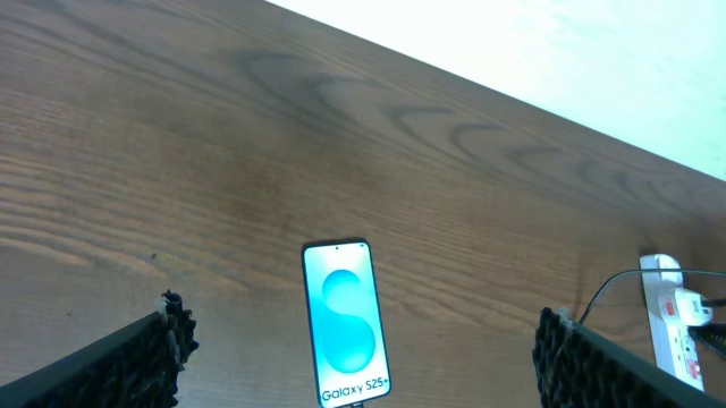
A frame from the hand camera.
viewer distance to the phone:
377 mm
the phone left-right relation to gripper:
left
